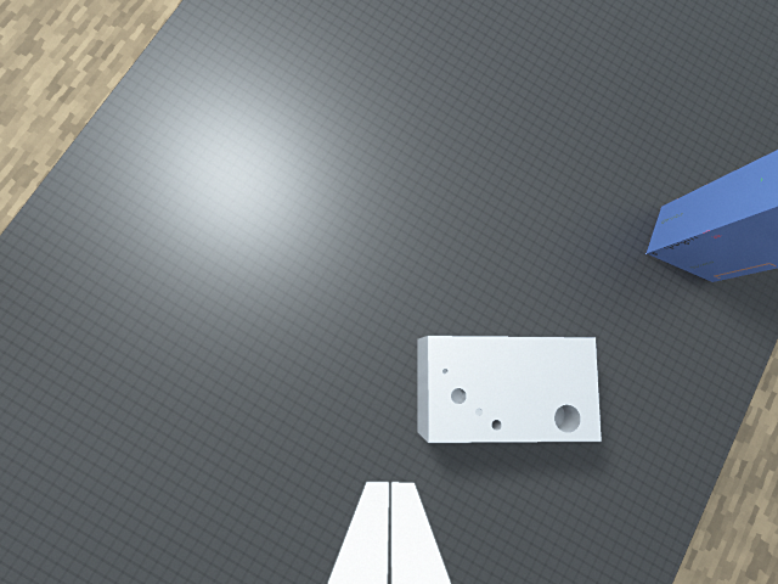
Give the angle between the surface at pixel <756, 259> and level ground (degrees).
90 deg
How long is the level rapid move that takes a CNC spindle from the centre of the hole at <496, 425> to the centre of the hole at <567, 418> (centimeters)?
6 cm
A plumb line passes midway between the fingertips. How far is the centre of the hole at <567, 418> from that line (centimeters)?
15 cm
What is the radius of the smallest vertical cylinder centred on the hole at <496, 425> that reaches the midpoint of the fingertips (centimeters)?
10 cm
